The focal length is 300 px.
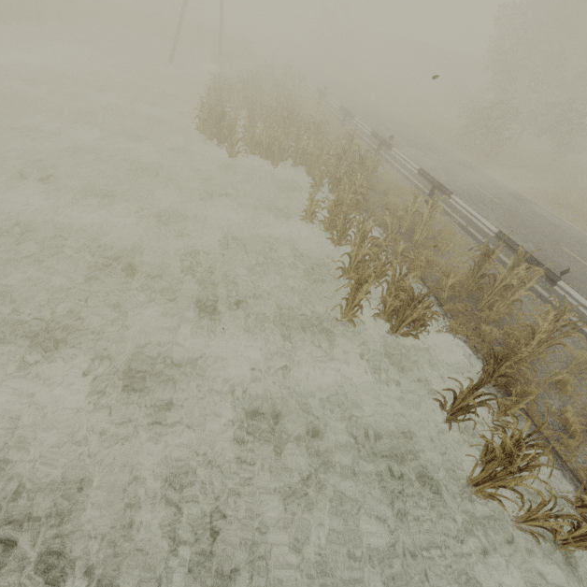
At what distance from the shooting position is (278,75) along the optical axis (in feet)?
94.5

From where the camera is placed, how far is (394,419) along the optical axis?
19.1 ft

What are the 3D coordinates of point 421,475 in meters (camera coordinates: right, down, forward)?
(2.20, 3.14, 5.14)

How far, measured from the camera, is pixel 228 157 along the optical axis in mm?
12451

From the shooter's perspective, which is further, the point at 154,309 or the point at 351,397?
the point at 154,309

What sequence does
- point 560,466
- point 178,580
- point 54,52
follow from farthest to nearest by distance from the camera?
point 54,52
point 560,466
point 178,580

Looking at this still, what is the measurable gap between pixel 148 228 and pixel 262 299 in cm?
407

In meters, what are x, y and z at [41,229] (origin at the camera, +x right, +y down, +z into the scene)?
(-6.37, -1.61, 7.59)

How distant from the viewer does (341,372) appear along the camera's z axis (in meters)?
6.37

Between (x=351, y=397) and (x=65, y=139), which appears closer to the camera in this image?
(x=351, y=397)

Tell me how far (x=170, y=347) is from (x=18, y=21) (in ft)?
101

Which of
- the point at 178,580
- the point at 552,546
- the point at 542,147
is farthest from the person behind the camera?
the point at 542,147

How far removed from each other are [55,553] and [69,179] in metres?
9.80

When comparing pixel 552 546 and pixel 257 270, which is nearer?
pixel 552 546

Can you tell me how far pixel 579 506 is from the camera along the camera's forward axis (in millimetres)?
4880

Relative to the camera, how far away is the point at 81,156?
10594 millimetres

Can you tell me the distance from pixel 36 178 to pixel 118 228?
3449 mm

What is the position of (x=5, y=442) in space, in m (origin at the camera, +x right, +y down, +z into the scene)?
(-4.11, 2.13, 4.27)

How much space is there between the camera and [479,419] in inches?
244

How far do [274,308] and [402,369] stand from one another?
129 inches
